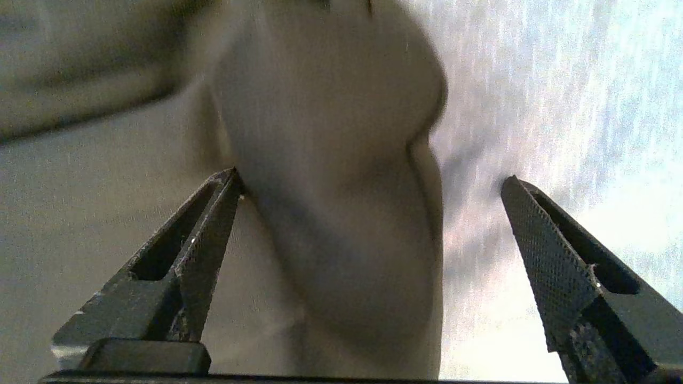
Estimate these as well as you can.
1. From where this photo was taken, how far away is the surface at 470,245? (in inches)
Approximately 5.1 inches
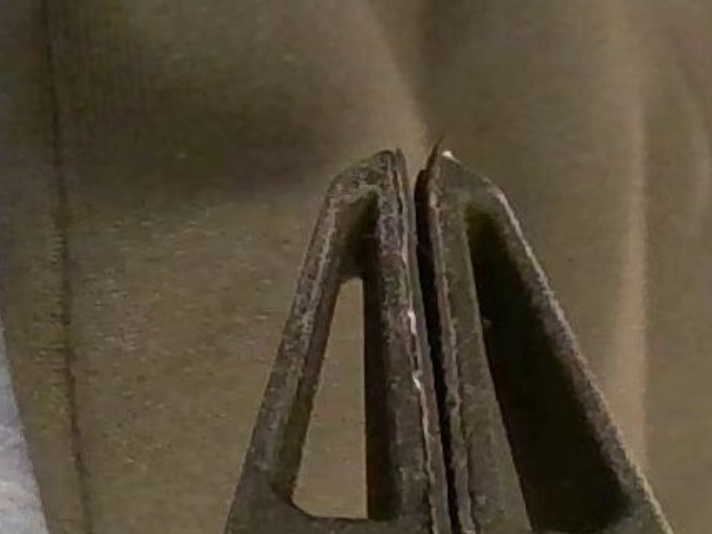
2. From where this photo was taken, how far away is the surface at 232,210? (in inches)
Approximately 5.2 inches
